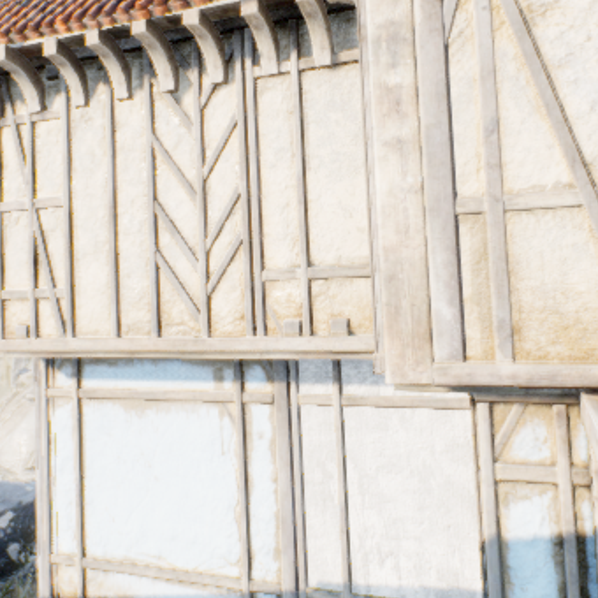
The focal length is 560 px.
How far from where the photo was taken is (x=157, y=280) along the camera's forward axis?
5.34 metres

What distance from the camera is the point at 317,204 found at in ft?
15.5

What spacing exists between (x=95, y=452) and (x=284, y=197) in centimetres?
364

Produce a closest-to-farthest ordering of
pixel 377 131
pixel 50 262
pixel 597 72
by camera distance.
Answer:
pixel 597 72
pixel 377 131
pixel 50 262

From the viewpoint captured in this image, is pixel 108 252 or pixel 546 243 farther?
pixel 108 252

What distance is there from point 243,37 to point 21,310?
11.6 feet

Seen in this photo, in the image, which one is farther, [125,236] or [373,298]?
[125,236]

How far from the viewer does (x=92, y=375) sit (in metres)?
6.46

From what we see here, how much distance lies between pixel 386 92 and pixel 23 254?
432 centimetres

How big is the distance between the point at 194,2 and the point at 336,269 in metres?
2.50

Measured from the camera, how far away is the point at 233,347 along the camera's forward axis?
16.6ft

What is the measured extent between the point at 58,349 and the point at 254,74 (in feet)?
10.7

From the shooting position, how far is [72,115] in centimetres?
560

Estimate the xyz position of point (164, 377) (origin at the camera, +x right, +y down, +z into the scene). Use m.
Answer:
(-1.38, 0.77, 6.12)

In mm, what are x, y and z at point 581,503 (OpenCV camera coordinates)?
(1622, 1150, 3282)

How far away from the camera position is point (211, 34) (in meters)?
4.68

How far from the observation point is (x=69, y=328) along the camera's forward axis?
226 inches

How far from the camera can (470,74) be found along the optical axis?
122 inches

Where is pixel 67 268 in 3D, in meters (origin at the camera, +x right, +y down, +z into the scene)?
(-2.25, -0.34, 5.69)

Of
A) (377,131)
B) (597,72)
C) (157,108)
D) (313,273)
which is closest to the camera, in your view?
(597,72)

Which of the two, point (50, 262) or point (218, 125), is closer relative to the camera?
point (218, 125)

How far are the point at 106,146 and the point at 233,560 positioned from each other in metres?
4.24

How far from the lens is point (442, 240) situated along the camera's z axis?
321 cm
